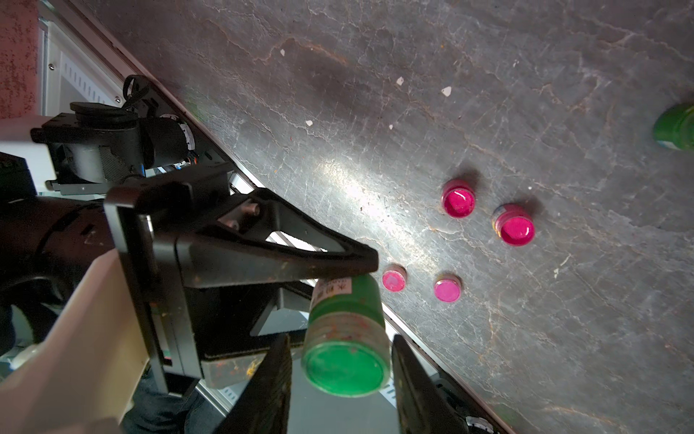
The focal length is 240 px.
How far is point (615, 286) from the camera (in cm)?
25.4
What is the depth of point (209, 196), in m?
0.117
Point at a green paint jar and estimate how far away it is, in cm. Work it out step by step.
Pixel: (345, 357)
Endpoints: (305, 337), (386, 335)
Size in pixels = √((386 - 305)² + (337 - 335)²) = 81 px
True size ≈ 3.1 cm
Distance from the camera = focal length · true size / size in pixels = 240 · 3.1 / 81 = 9.2 cm
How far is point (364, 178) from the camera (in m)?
0.305
